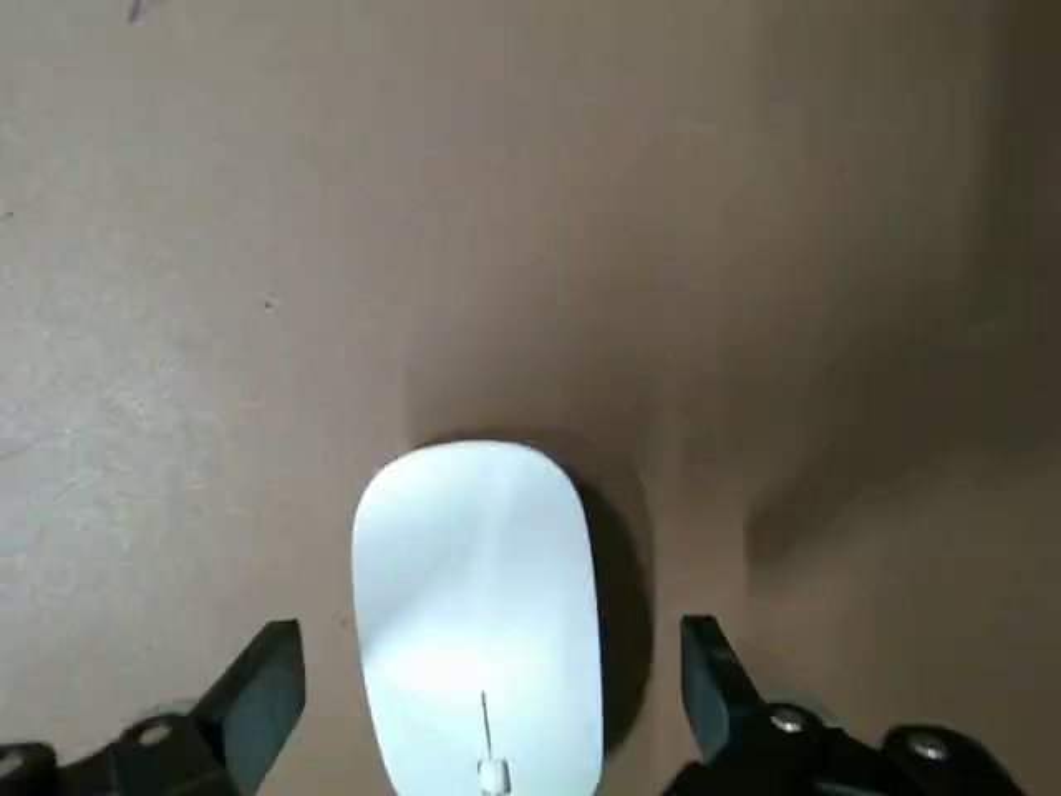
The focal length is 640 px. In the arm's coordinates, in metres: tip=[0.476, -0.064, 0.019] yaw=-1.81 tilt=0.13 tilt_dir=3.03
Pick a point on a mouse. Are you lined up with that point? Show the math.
Mouse: pixel (476, 606)
Where the gripper would land: (497, 625)
Error right in the picture ≈ -0.005 m
Error up in the picture ≈ 0.006 m
Picture right, in the arm's axes = (cos(yaw), sin(yaw)) = (cos(-1.81), sin(-1.81)) = (-0.237, -0.972)
Picture up, in the arm's axes = (-sin(yaw), cos(yaw)) = (0.972, -0.237)
Move = error right × picture right + error up × picture up = -0.005 × (-0.237, -0.972) + 0.006 × (0.972, -0.237) = (0.007, 0.003) m
Goal = tip + move = (0.476, -0.064) + (0.007, 0.003) = (0.483, -0.061) m
Distance to move = √(0.007² + 0.003²) = 0.008 m
Lined up (within 0.02 m)? 0.008 < 0.02, so yes
